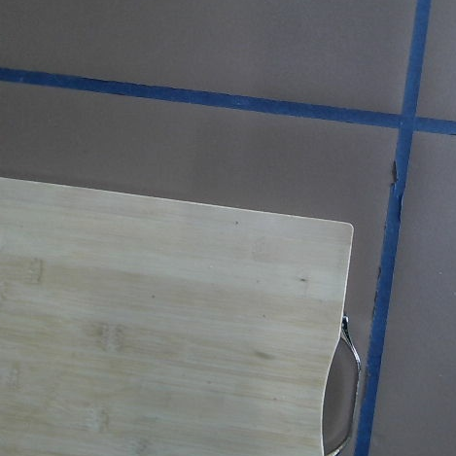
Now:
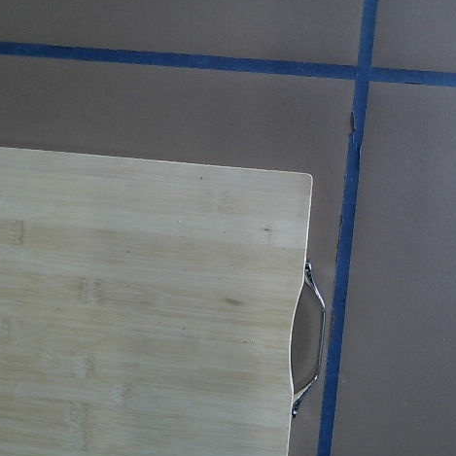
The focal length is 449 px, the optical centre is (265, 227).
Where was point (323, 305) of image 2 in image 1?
[358, 362]
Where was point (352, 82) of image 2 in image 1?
[396, 130]
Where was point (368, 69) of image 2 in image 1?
[412, 118]
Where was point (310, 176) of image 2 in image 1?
[351, 226]
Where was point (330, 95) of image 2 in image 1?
[372, 143]
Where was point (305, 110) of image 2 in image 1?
[346, 157]
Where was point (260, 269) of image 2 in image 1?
[293, 322]
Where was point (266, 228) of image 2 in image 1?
[303, 279]
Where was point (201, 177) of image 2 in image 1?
[236, 221]
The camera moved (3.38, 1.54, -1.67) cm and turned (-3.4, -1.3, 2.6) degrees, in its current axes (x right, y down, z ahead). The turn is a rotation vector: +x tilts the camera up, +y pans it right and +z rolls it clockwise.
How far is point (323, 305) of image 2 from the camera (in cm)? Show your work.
In image 1: (358, 362)
Lens distortion: small
With the camera's turn undone = (358, 362) rotated by (3.4, 1.3, -2.6) degrees = (373, 330)
Disparity in x = 373 - 323 = 50 px
Pixels from centre = 373 - 265 = 108 px
Depth = (focal length · move right - pixels from centre · move ahead) / disparity = (449 · 3.38 - 108 · (-1.67)) / 50 = (1517.62 - (-180.36)) / 50 = 1697.98 / 50 = 34.0 cm
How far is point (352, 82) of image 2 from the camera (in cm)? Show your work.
In image 1: (396, 130)
Lens distortion: small
With the camera's turn undone = (396, 130) rotated by (3.4, 1.3, -2.6) degrees = (404, 95)
Disparity in x = 404 - 352 = 52 px
Pixels from centre = 404 - 265 = 139 px
Depth = (focal length · move right - pixels from centre · move ahead) / disparity = (449 · 3.38 - 139 · (-1.67)) / 52 = (1517.62 - (-232.13)) / 52 = 1749.75 / 52 = 33.6 cm
